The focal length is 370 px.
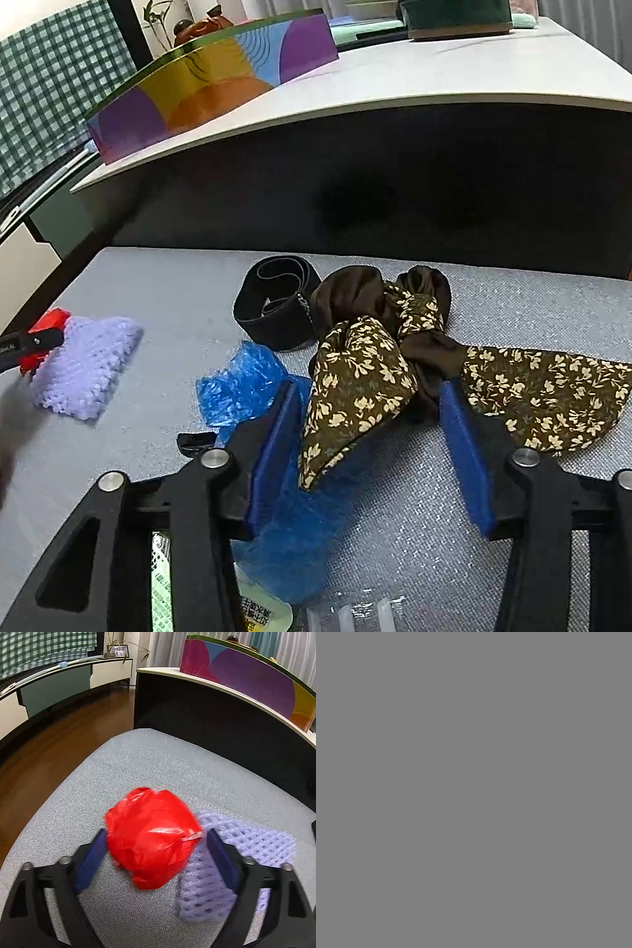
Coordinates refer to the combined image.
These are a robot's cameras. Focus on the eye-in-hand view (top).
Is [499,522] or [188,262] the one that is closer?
[499,522]

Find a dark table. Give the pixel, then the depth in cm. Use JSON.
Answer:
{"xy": [400, 161], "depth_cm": 16.8}

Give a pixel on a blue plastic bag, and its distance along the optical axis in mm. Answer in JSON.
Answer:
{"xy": [245, 387], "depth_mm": 128}

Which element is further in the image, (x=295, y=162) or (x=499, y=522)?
(x=295, y=162)

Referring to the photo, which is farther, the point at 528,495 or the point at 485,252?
the point at 485,252

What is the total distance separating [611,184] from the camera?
116 mm

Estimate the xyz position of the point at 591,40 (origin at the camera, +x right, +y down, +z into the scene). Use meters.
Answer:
(1.261, -1.336, 0.992)

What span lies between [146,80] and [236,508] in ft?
1.08

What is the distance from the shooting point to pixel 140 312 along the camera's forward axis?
28.6 cm

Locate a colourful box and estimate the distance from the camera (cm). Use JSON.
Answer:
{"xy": [215, 71], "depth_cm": 24.5}

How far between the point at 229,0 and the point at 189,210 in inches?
73.32

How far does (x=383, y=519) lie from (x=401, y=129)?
170 millimetres

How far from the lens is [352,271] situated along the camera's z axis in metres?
0.15

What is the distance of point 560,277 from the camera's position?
0.16 metres

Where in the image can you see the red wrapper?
(50, 323)

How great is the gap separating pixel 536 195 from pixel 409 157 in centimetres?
6.5

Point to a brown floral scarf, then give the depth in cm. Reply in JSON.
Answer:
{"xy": [370, 369], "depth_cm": 11.7}

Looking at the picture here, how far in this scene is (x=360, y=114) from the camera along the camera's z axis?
0.16 metres

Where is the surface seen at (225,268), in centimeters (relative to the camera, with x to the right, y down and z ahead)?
(-7.2, -3.7, 28.2)

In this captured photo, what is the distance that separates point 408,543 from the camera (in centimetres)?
11.1

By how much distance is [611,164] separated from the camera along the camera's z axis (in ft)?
0.36

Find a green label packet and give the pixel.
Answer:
(162,613)

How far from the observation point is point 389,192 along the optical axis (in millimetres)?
185
